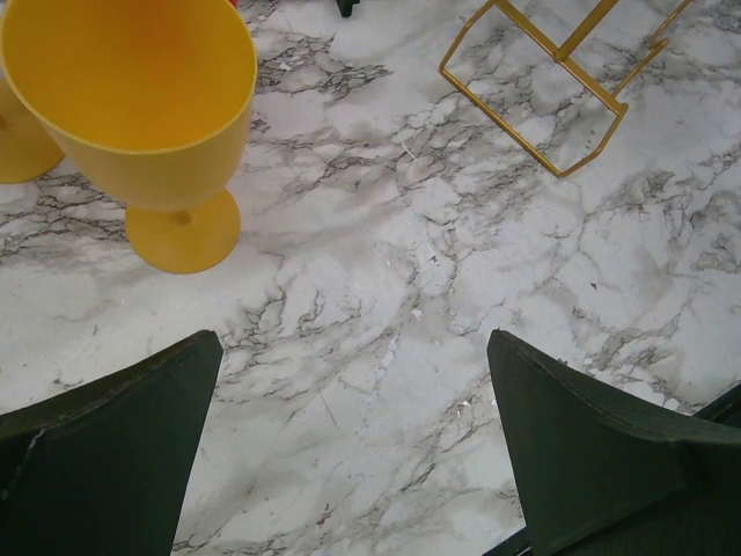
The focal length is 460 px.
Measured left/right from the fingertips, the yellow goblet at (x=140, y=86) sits 0.105 meters left.
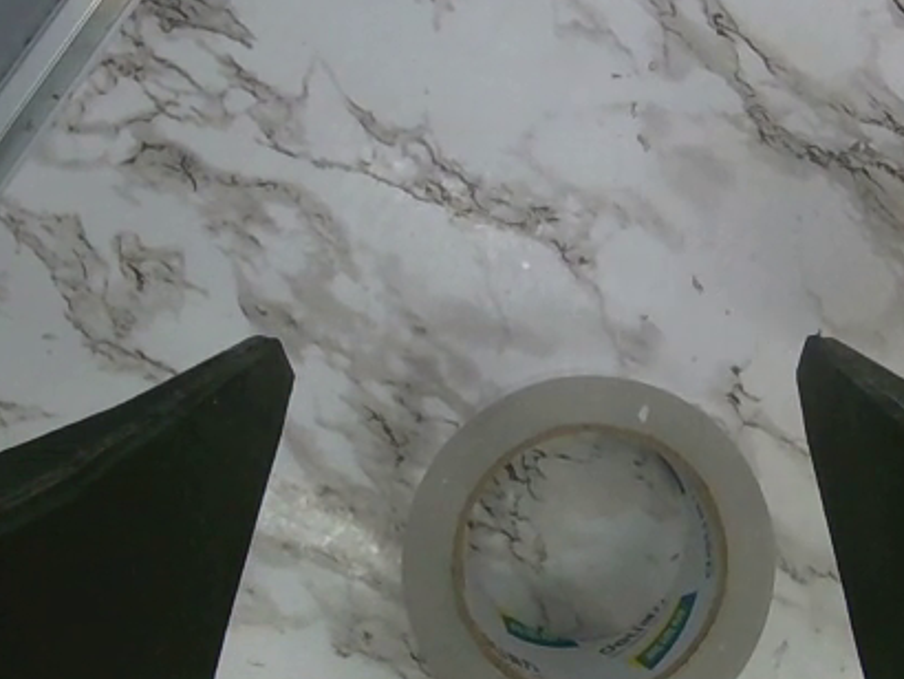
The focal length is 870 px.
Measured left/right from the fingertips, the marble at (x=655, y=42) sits 0.034 meters right.
